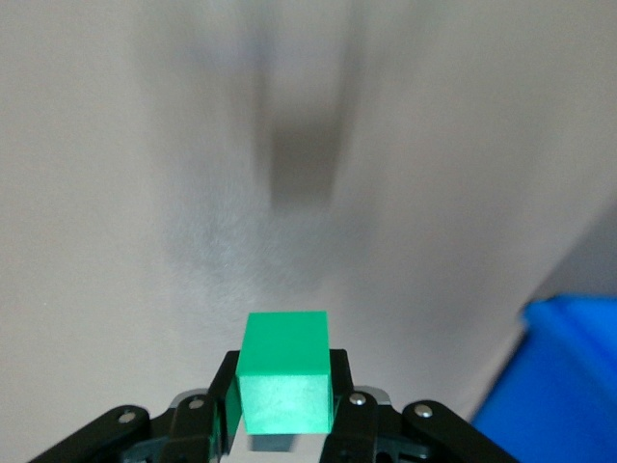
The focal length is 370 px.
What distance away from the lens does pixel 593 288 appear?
28.8 cm

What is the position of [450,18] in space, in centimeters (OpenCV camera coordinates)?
(6.7, -10.3, 17.8)

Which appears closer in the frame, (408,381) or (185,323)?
(185,323)

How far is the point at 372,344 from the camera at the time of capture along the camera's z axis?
295 millimetres

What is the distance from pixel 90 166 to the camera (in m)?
0.199

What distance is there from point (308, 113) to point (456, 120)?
8.2cm

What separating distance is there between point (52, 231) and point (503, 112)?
0.875ft

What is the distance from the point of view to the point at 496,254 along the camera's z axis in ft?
0.849

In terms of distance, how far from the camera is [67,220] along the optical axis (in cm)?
21.3

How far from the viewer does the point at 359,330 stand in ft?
0.934

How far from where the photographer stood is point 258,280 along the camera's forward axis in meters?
0.250

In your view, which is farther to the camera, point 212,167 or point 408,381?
point 408,381

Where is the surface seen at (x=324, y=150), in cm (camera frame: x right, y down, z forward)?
(0.7, -4.5, 20.7)

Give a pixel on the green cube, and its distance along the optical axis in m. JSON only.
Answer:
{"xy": [284, 382], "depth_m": 0.135}

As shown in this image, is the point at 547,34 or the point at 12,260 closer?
the point at 547,34

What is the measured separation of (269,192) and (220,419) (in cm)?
12.8

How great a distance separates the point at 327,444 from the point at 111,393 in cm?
27.4

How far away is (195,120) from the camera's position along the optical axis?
191 mm
